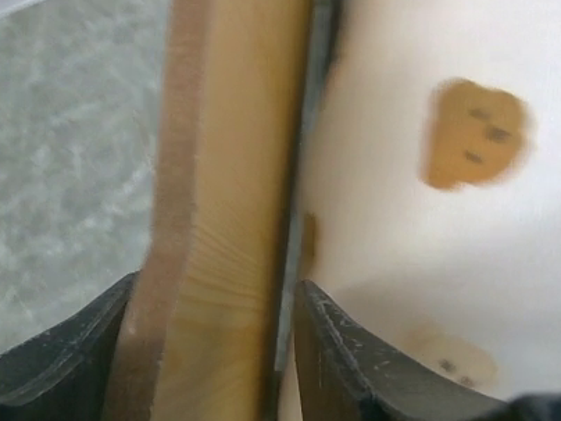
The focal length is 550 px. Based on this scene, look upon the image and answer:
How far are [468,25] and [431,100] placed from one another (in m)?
0.030

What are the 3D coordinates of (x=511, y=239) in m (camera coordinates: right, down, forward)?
(0.071, 0.009, 0.172)

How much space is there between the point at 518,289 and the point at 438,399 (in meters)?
0.112

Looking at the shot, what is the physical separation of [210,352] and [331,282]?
67 millimetres

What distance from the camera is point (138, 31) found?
0.397m

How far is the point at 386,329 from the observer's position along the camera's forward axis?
0.606ft

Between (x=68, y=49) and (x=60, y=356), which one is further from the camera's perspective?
(x=68, y=49)

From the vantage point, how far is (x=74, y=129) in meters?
0.388

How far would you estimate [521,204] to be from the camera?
173mm

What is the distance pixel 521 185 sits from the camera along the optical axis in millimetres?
175

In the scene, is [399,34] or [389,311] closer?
[389,311]

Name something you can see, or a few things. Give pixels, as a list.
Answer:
- light-wood panel (233, 166)

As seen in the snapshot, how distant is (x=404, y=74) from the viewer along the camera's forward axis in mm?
200

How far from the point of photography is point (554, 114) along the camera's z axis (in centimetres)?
17.7

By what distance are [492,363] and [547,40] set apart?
106 millimetres

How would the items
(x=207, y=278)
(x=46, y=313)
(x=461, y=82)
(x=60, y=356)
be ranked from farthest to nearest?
(x=46, y=313) > (x=461, y=82) > (x=207, y=278) > (x=60, y=356)

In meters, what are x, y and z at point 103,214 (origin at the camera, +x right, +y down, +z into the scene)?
(-0.124, 0.003, 0.374)

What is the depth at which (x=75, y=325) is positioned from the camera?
10.1 centimetres
